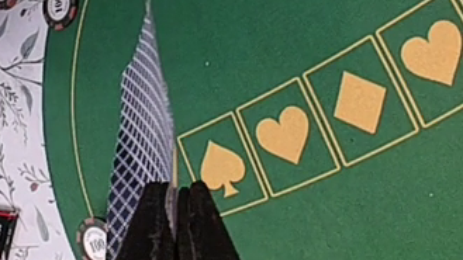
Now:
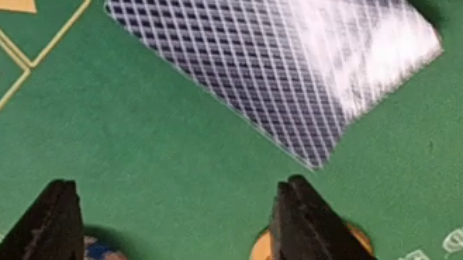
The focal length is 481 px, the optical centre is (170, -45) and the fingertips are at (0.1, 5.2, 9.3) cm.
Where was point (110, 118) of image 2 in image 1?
[309, 246]
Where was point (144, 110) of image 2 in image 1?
[337, 246]
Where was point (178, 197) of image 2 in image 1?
out of view
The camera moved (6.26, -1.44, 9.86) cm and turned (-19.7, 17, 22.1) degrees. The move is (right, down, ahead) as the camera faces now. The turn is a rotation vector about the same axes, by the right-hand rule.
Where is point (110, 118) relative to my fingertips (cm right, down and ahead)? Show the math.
In image 1: (309, 246)
Lens distortion: too large to triangulate
Depth by eye ≈ 17.1 cm
Right of the camera ≈ -2.2 cm
Down from the camera ≈ 6.1 cm
Offset = (right, down, depth) - fingertips = (-2.2, 6.1, 17.1) - (0.1, 5.2, 9.3) = (-2.3, 0.9, 7.8) cm
If I closed now, would that point be between the fingertips? no
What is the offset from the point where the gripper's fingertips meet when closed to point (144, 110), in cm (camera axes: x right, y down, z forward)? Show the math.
In image 1: (337, 246)
Lens distortion: too large to triangulate
Depth by eye ≈ 16.5 cm
Right of the camera ≈ -0.9 cm
Down from the camera ≈ 5.5 cm
Offset = (right, down, depth) - fingertips = (-0.9, 5.5, 16.5) - (0.1, 5.2, 9.3) = (-1.0, 0.3, 7.2) cm
If I closed now, would that point be between the fingertips? no
